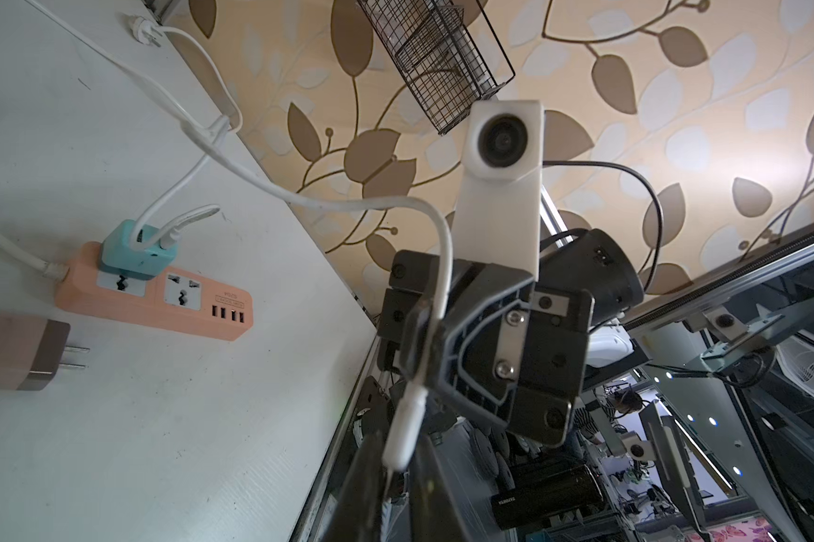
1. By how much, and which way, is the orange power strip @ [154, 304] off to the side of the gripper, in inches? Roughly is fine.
9 in to the left
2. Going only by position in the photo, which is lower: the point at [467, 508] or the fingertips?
The point at [467, 508]
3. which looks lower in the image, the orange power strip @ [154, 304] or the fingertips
The fingertips
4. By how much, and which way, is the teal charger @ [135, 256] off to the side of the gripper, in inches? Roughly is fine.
8 in to the left
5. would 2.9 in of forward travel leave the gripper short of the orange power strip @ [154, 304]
Yes
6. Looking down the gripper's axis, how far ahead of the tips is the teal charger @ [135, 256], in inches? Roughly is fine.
About 7 in
